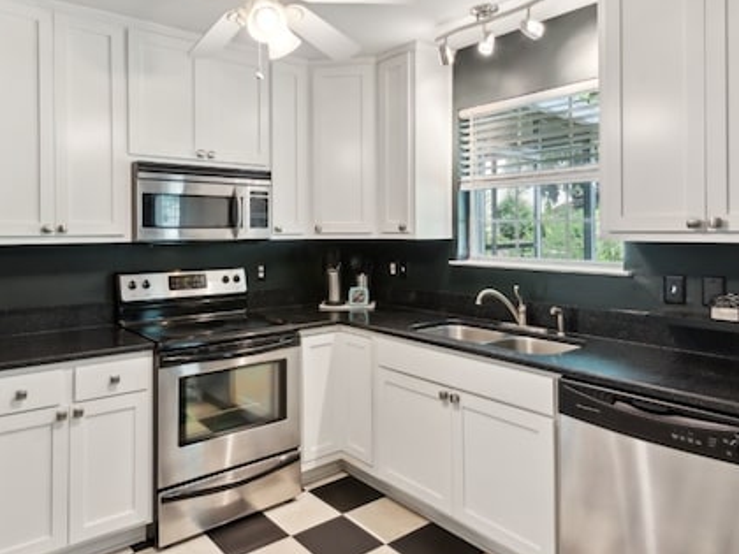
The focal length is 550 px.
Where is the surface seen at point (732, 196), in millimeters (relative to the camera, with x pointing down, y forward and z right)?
(-283, 1975, 1232)

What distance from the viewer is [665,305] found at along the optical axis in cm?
245

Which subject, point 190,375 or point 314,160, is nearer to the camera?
point 190,375

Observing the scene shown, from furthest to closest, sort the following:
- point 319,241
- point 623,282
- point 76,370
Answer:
point 319,241 > point 623,282 > point 76,370

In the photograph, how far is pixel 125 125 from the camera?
2.58 m

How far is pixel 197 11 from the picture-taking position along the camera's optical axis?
2471mm

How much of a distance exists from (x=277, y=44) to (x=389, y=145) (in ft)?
4.99

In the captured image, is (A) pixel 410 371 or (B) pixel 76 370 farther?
(A) pixel 410 371

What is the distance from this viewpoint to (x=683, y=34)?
202cm

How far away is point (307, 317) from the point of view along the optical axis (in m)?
3.14

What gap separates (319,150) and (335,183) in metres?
0.23

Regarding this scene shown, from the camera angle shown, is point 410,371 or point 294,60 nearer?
point 410,371

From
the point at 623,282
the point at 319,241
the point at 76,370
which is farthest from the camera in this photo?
the point at 319,241

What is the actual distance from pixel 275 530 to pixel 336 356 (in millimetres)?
912

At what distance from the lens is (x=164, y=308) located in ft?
9.71

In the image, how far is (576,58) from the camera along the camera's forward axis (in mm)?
2664

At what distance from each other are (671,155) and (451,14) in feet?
3.98

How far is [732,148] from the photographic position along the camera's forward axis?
6.42 ft

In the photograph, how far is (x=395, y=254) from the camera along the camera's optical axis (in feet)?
11.9

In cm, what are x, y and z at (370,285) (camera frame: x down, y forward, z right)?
(5, 377, -1)

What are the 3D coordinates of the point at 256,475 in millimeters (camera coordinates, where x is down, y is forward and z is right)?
(970, 2708, -567)

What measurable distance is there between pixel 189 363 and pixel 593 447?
1665 mm

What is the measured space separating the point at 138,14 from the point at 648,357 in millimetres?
2730
